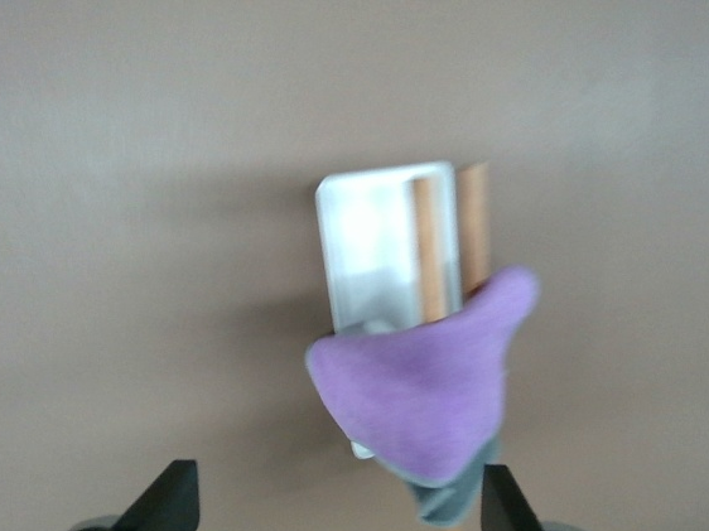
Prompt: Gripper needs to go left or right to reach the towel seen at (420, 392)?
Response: Right

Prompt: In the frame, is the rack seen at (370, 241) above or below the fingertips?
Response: Above

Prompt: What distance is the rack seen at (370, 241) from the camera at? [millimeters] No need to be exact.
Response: 381 mm

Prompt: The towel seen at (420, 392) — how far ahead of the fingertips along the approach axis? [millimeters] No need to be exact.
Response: 128 mm

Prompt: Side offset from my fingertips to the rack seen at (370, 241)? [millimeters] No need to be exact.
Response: 7 mm right

